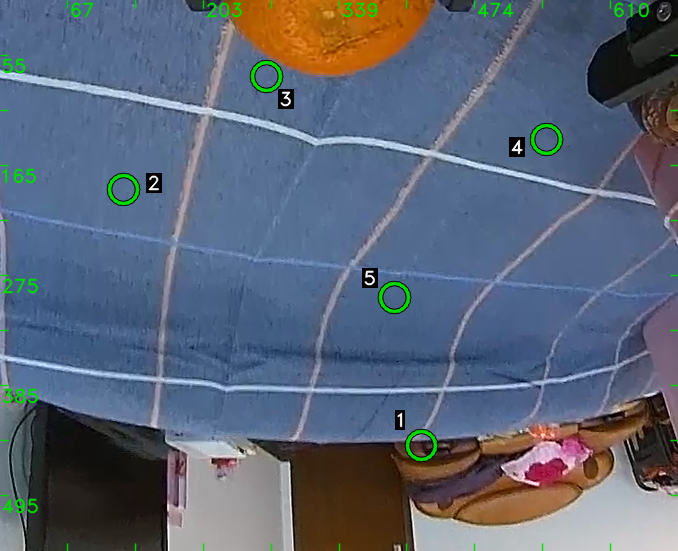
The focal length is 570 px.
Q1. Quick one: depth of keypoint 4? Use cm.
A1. 21.1

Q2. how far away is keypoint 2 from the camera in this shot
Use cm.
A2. 22.3

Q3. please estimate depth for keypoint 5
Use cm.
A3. 31.5

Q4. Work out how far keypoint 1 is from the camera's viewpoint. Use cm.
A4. 311.9

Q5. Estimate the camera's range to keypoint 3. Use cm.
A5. 17.5

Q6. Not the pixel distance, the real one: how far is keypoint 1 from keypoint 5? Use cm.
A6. 300.0

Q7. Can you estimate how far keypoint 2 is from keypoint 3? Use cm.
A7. 8.8

